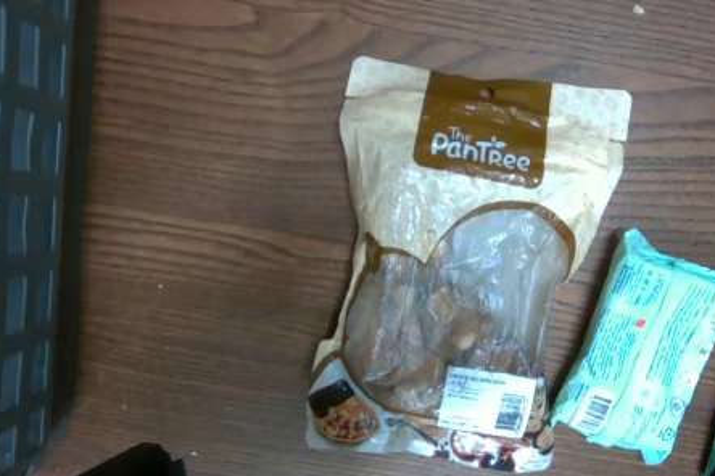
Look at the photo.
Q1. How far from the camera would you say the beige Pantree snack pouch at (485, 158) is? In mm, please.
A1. Depth: 280mm.

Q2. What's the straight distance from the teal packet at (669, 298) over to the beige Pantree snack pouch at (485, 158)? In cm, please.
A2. Approximately 12.9cm.

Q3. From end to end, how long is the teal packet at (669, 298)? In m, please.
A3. My estimate is 0.116m.

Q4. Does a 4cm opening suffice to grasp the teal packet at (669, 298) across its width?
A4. no

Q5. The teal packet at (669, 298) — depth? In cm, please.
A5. That's 29.2cm.

